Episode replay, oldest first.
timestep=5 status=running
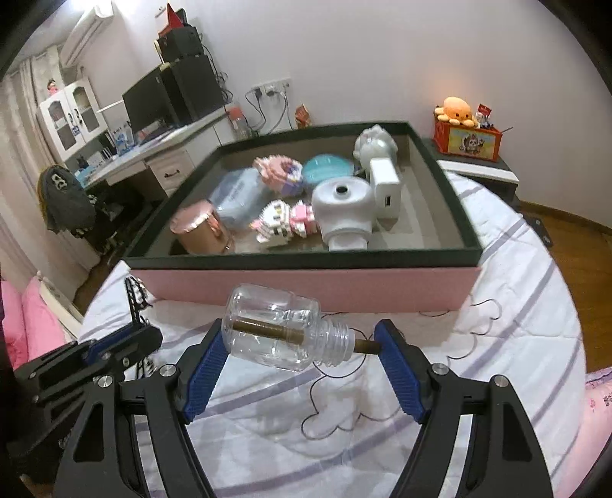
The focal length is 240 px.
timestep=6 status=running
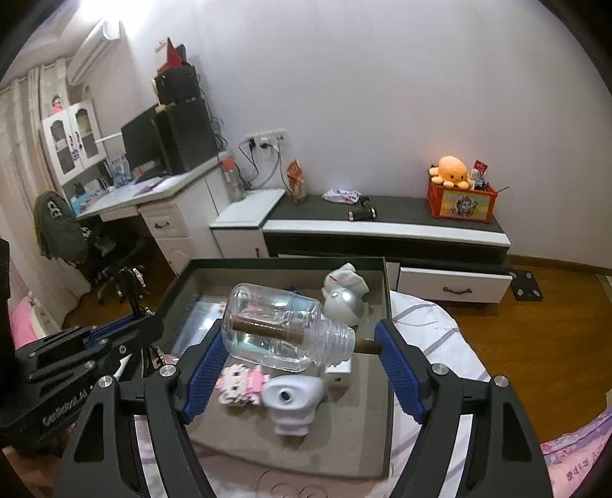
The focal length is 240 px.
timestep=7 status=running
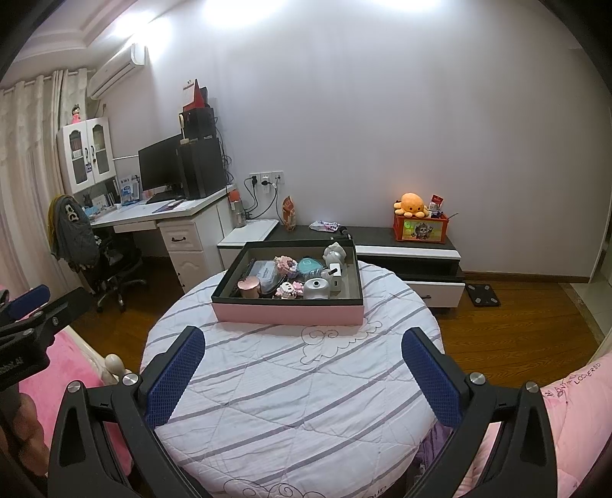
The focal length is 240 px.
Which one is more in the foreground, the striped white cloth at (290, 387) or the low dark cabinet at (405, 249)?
the striped white cloth
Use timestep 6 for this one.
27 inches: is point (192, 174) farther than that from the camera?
yes
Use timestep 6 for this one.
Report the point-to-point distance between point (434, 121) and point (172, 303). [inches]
~48.2 inches
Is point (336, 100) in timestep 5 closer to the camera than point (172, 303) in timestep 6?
no
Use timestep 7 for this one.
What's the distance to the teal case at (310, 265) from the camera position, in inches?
~20.6 inches
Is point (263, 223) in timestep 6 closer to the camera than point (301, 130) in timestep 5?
no
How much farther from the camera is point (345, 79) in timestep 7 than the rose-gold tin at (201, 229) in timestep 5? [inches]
35.4 inches
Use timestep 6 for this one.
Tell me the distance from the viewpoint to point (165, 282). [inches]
~60.7 inches
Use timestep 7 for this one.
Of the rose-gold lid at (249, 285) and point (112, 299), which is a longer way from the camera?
point (112, 299)
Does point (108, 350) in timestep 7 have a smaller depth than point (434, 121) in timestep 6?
no
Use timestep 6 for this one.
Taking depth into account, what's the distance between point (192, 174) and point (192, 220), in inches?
~9.0 inches
